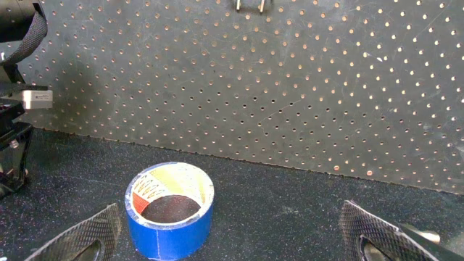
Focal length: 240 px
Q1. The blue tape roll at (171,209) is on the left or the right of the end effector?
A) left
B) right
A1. A

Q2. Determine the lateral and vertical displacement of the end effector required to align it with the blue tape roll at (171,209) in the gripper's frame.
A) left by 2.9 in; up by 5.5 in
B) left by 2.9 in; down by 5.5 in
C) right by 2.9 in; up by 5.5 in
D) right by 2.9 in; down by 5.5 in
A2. B

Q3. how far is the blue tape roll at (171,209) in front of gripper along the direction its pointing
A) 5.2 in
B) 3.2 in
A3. A

